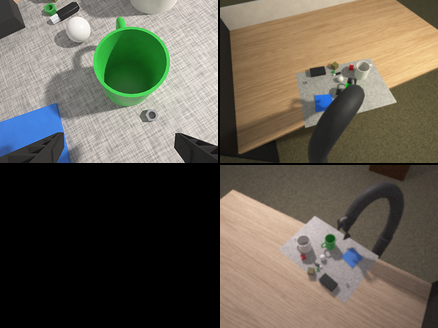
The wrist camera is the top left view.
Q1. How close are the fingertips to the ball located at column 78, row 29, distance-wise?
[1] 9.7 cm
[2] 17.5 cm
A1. 2

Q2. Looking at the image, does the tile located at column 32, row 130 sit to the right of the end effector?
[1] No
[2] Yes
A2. 1

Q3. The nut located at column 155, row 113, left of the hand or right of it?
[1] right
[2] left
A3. 1

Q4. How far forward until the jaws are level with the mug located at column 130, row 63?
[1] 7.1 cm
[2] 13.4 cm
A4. 2

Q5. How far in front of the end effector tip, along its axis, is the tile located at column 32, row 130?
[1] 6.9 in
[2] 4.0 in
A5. 2

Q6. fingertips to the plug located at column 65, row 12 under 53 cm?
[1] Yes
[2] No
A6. 1

